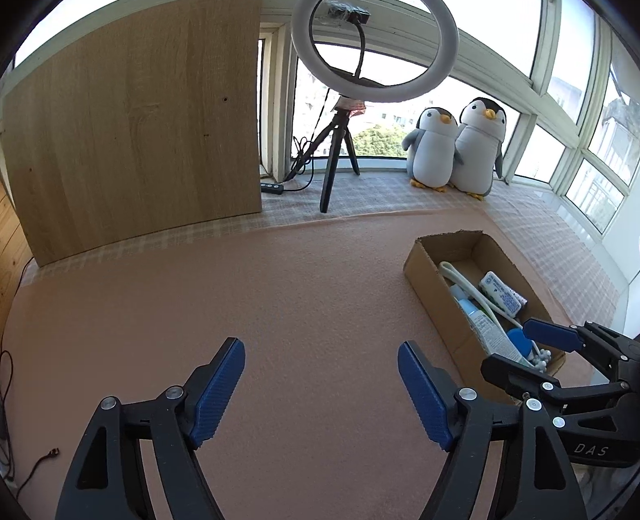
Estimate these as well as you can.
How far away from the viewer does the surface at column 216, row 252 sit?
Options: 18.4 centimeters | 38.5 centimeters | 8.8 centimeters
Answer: 38.5 centimeters
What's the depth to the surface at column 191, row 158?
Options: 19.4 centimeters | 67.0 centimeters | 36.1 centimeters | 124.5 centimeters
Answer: 36.1 centimeters
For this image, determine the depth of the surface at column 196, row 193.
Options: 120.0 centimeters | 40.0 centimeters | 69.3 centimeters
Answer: 40.0 centimeters
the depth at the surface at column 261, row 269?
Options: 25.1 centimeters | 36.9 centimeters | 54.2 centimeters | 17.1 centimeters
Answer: 36.9 centimeters
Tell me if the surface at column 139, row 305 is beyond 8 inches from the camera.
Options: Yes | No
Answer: Yes
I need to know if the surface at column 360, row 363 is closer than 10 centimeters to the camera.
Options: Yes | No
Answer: No
